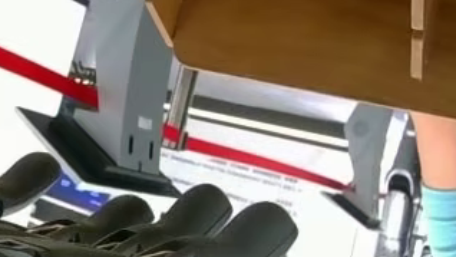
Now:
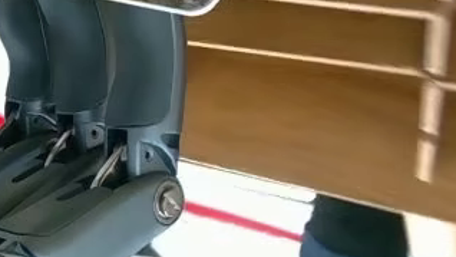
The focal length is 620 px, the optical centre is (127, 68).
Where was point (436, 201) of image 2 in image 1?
[430, 98]
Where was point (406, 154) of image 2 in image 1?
[401, 55]
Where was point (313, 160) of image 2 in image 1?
[315, 64]
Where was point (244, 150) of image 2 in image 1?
[252, 58]
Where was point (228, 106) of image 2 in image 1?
[238, 20]
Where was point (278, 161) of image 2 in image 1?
[284, 67]
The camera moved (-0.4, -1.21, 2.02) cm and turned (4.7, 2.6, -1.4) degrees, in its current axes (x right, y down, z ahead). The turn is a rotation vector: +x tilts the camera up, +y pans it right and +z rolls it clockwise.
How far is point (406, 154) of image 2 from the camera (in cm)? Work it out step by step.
Match in image 1: (401, 55)
Lens distortion: small
Corrected for the turn = (401, 55) rotated by (-4.7, -2.6, 1.4) degrees = (368, 112)
Disparity in y = 112 − 154 = -42 px
Pixels from centre = 112 − 68 = 44 px
Depth = (focal length × move down − pixels from centre × move ahead) ÷ disparity = (620 × (-1.21) − 44 × 2.02) ÷ (-42) = (-750.2 − 88.88) ÷ (-42) = -839.08 ÷ (-42) = 20.0 cm
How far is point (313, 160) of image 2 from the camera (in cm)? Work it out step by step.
Match in image 1: (315, 64)
Lens distortion: small
Corrected for the turn = (315, 64) rotated by (-4.7, -2.6, 1.4) degrees = (285, 119)
Disparity in y = 119 − 160 = -41 px
Pixels from centre = 119 − 68 = 51 px
Depth = (focal length × move down − pixels from centre × move ahead) ÷ disparity = (620 × (-1.21) − 51 × 2.02) ÷ (-41) = (-750.2 − 103.02) ÷ (-41) = -853.22 ÷ (-41) = 20.8 cm
